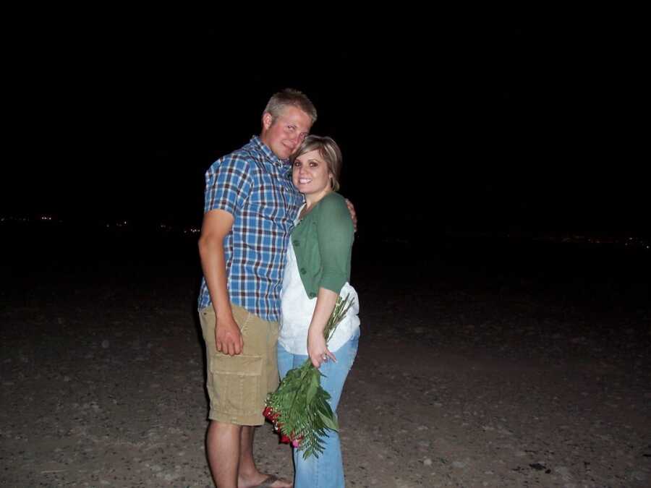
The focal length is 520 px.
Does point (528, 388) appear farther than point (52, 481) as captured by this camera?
Yes

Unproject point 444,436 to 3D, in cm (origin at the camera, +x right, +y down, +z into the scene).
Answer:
(89, 143, 389)

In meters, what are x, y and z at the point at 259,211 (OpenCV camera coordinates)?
(-0.30, -0.15, 2.38)

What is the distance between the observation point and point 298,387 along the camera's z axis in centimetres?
234

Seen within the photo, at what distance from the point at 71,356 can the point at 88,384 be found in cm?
100

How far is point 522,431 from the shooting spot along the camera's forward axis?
401 centimetres

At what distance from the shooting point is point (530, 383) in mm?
5090

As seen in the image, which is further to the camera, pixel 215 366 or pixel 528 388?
pixel 528 388

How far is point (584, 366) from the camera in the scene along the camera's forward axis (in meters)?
5.65

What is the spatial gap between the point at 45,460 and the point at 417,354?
12.9ft

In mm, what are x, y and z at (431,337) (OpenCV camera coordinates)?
(1381, 1216, 6812)

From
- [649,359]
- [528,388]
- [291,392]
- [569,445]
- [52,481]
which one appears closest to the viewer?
[291,392]

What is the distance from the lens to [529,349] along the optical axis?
6.26 meters

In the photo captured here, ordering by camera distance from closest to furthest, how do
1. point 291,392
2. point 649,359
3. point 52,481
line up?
point 291,392 < point 52,481 < point 649,359

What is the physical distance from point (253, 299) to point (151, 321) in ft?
17.9

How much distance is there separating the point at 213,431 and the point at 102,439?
1604 mm

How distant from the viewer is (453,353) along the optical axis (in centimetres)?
607

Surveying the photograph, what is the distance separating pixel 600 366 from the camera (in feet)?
18.6

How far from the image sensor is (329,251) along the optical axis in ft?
7.18

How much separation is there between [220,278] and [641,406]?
4.15 meters

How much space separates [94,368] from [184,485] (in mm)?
2586

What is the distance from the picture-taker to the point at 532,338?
22.1 ft

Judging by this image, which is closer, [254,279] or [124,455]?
[254,279]
